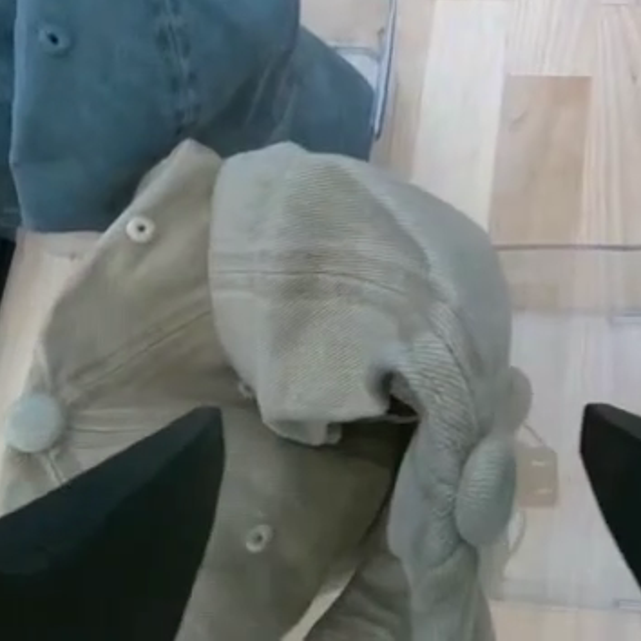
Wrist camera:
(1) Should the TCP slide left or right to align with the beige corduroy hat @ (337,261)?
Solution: left
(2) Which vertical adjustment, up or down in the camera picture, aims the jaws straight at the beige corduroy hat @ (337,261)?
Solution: up
